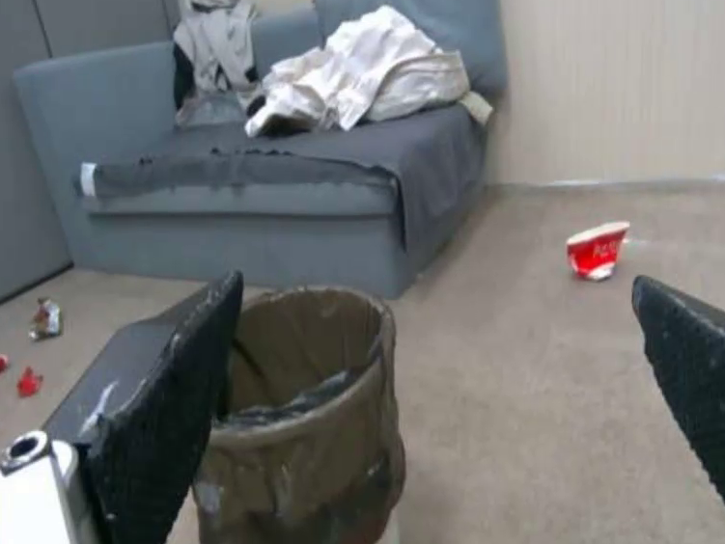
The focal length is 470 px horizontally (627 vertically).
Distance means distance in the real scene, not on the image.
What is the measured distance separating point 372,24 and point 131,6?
1.269 m

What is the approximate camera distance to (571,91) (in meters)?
1.536

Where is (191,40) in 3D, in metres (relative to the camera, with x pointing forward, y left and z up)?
(1.988, 0.696, 0.711)

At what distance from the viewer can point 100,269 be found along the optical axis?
1828 mm

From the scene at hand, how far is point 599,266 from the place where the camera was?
106.7 centimetres

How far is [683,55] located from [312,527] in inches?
59.55

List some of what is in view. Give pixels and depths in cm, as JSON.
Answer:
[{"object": "trash can", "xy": [308, 440], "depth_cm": 40.4}]

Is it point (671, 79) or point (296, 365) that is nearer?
point (296, 365)

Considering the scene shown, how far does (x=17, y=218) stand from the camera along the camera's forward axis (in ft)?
5.867

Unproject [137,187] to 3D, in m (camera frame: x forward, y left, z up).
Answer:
(1.516, 0.700, 0.196)

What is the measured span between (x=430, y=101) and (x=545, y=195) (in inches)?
19.91

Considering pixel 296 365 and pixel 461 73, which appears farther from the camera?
pixel 461 73

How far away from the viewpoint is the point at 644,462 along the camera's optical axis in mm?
641

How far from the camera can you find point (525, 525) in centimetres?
60.2

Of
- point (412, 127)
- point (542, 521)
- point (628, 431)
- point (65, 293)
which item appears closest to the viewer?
point (542, 521)

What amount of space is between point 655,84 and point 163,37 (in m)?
1.982

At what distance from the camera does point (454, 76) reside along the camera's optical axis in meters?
1.388

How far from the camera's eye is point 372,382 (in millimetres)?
438
